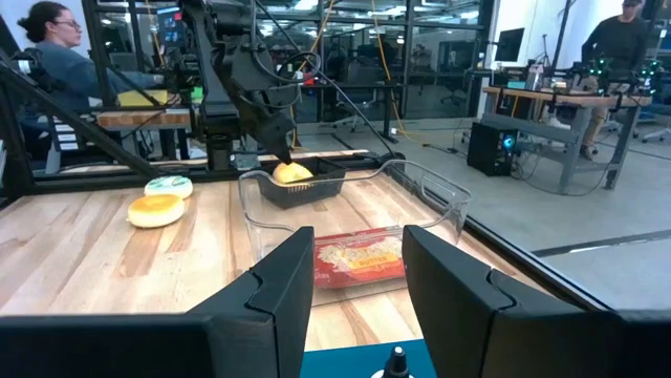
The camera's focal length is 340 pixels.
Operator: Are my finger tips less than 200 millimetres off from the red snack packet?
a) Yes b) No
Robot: b
